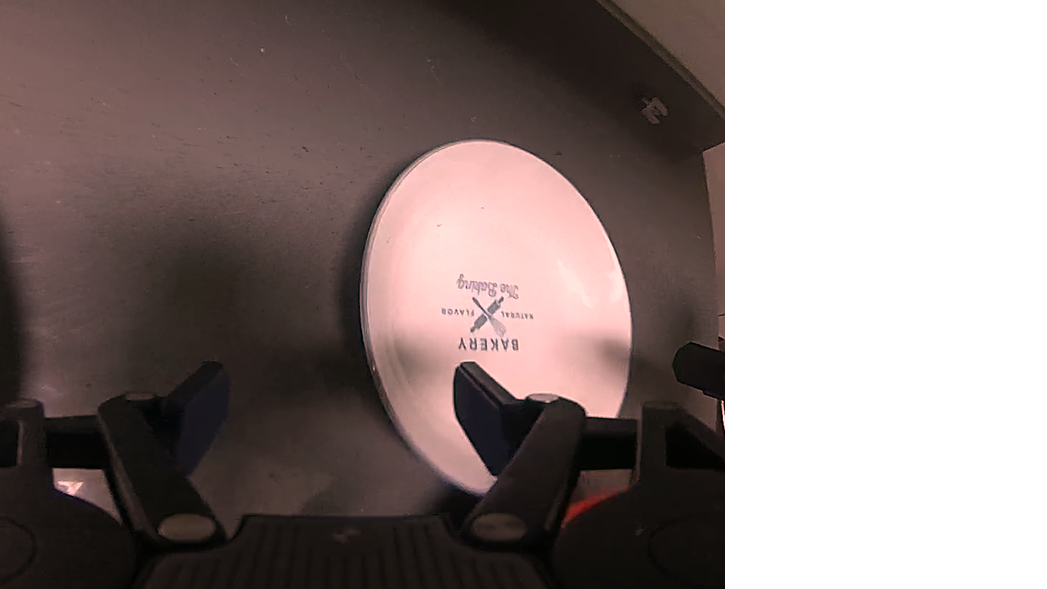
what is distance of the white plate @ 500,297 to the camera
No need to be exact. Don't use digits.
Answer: Twenty-seven centimetres.
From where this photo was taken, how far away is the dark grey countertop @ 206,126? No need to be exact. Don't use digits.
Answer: Twenty-two centimetres.
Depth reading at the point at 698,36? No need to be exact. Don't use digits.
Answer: Thirty-four centimetres.
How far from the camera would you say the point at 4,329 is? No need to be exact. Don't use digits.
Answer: Seventeen centimetres.
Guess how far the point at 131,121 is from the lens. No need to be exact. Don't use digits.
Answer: Twenty-one centimetres.
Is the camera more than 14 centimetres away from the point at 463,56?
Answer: Yes.
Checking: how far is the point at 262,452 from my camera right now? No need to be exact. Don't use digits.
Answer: Twenty-one centimetres.
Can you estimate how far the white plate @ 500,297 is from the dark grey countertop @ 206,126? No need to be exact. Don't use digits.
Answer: Seventeen centimetres.
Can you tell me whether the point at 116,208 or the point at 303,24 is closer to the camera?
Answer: The point at 116,208.
